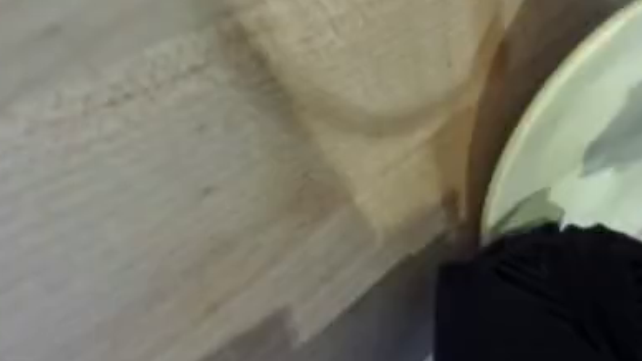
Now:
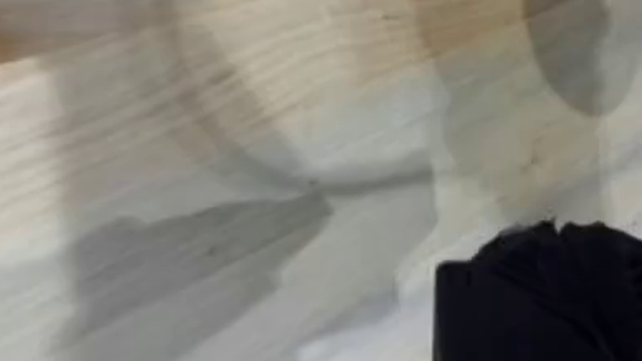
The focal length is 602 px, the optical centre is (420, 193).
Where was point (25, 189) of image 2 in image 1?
out of view
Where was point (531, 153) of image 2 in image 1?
hidden
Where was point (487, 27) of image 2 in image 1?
hidden
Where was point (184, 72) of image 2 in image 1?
out of view
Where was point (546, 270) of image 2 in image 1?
on the gripper
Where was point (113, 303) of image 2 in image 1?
out of view
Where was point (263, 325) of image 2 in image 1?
out of view
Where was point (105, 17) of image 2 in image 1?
out of view
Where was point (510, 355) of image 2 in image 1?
on the gripper
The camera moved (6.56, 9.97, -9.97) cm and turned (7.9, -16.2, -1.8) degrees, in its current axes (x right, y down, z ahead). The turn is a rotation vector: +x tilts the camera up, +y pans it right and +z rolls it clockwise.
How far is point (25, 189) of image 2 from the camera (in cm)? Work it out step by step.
Match in image 1: out of view, so can't triangulate
Depth by eye ≈ 18.7 cm
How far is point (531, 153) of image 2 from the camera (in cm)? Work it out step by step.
Match in image 1: hidden, so can't triangulate
Depth by eye ≈ 32.3 cm
